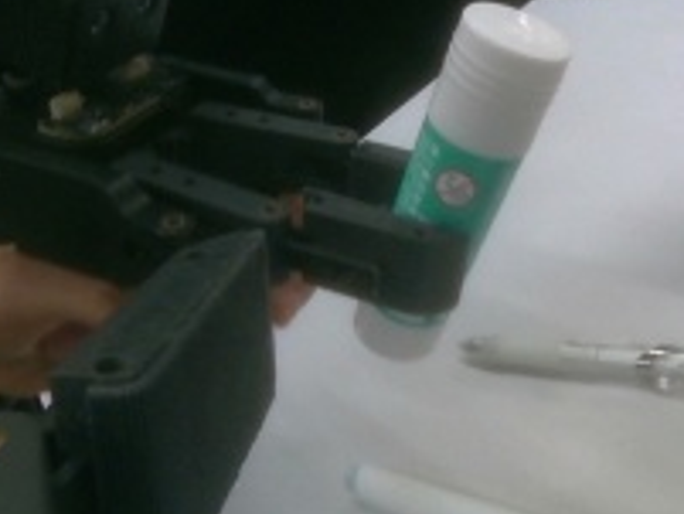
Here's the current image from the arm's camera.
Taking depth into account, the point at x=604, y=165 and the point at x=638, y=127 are 0.03 m apart.
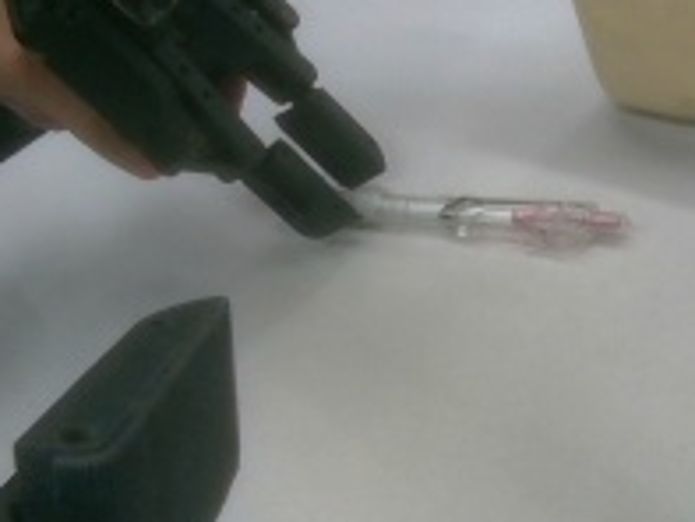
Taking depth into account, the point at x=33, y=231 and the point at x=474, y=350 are 0.29 m apart.
